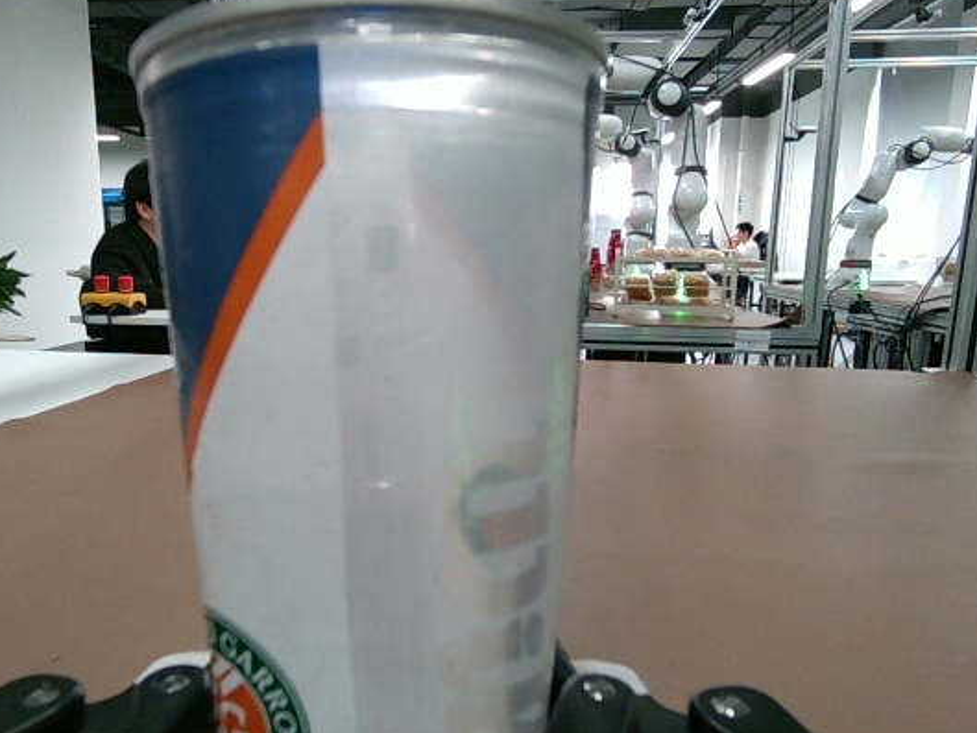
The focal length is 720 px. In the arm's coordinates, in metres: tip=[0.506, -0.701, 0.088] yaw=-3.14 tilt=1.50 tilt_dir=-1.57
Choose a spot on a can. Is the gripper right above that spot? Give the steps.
Can: pixel (372, 148)
Going straight down, the gripper lands: below the image
Gap right in the image ≈ 0.001 m
Gap up in the image ≈ -0.066 m, ignoring height (the point only appears above the landing spot because of the viewpoint)
Image right, in the arm's axes = (cos(yaw), sin(yaw)) = (cos(-3.14), sin(-3.14)) = (-1.000, -0.002)
Image up, in the arm's axes = (-sin(yaw), cos(yaw)) = (0.002, -1.000)
Move = gap right × image right + gap up × image up = 0.001 × (-1.000, -0.002) + (-0.066) × (0.002, -1.000) = (-0.001, 0.066) m
Goal = tip + move = (0.506, -0.701) + (-0.001, 0.066) = (0.505, -0.635) m
Length of the move = √((-0.001)² + 0.066²) = 0.066 m
Lined up (within 0.02 m)? 0.066 ≥ 0.02, so no
